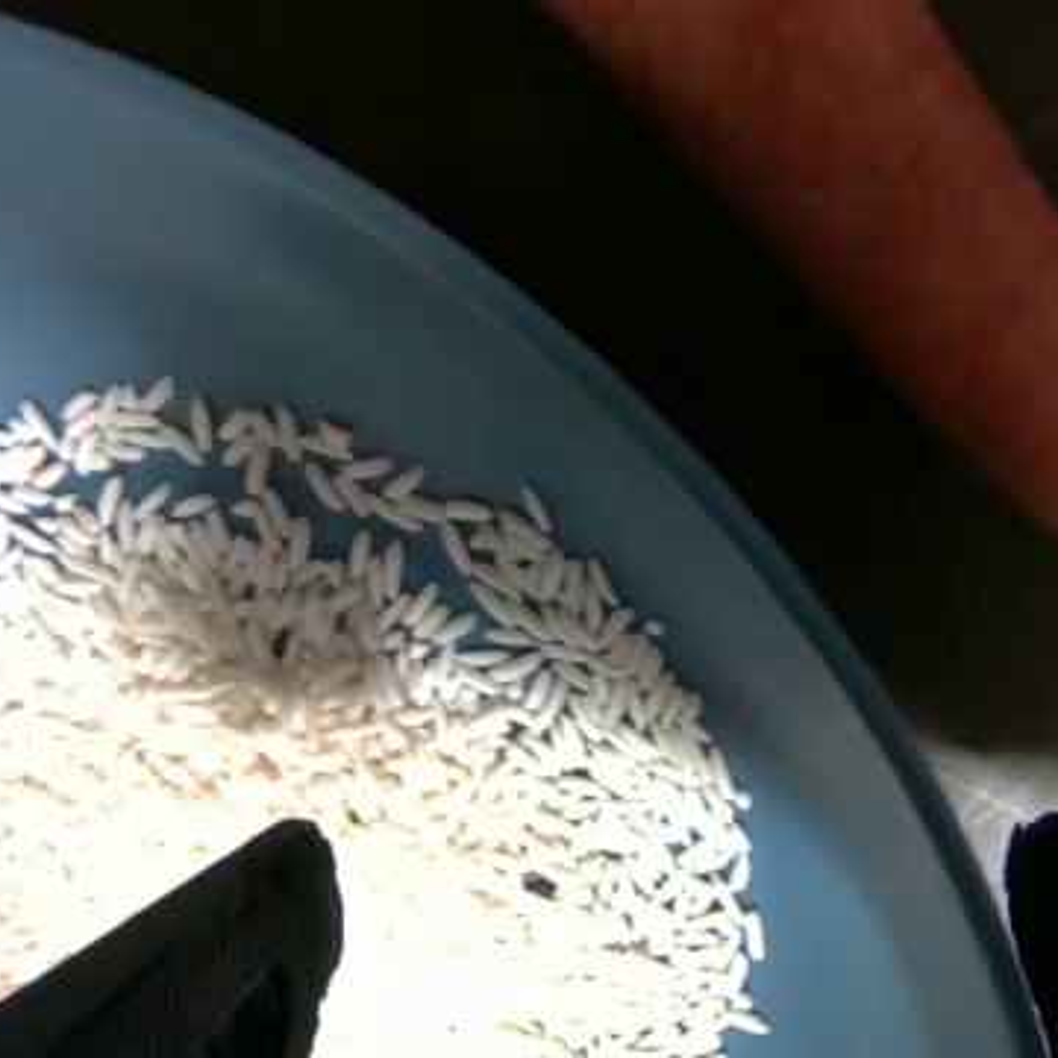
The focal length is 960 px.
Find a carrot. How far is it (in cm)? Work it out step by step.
Location: (818, 101)
Endpoints: (848, 321), (1021, 161)
Size in the image = sqrt((1021 - 848)**2 + (321 - 161)**2) = 236 px
Actual size ~ 1.9 cm
Distance from the camera = focal length * actual size / size in the image = 960 * 1.9 / 236 = 7.7 cm
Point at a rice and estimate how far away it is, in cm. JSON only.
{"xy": [119, 677], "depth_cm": 12.4}
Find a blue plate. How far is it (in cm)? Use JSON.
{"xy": [22, 230], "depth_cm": 10.0}
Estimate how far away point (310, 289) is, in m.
0.10
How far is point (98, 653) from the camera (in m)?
0.12
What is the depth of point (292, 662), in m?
0.12
